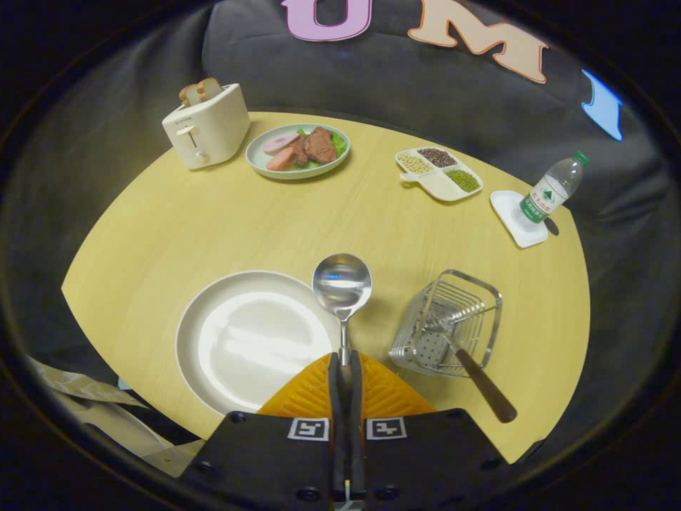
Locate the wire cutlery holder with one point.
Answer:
(449, 323)

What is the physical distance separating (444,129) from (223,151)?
0.552 m

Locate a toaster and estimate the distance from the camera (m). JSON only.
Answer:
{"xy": [208, 125], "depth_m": 0.321}

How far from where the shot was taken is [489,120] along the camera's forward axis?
0.401 metres

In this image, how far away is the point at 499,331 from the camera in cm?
26.8

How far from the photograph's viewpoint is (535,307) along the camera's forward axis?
28.2cm

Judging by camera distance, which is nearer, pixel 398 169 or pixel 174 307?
pixel 174 307

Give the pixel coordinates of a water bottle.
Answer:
(552, 189)

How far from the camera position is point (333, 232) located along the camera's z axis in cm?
34.5

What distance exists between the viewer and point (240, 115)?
1.380 ft

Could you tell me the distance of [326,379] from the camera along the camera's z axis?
0.106m

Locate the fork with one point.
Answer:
(483, 387)

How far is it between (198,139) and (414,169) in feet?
1.425

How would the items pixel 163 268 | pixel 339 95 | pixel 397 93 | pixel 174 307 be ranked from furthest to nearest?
pixel 339 95, pixel 397 93, pixel 163 268, pixel 174 307

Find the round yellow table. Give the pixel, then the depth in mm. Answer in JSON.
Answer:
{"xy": [172, 227], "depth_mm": 352}

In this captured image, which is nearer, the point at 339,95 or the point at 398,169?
the point at 398,169

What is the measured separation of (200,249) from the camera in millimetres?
328

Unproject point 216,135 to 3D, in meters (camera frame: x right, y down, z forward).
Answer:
(-0.246, -0.274, 0.355)

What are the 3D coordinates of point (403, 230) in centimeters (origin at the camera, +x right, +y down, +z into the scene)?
(9.7, -4.5, 35.0)

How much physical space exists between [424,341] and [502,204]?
0.347 m

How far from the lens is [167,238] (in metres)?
0.339

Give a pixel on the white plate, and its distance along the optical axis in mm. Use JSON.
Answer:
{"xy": [201, 341], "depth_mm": 242}

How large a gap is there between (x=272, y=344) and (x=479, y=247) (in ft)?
1.151
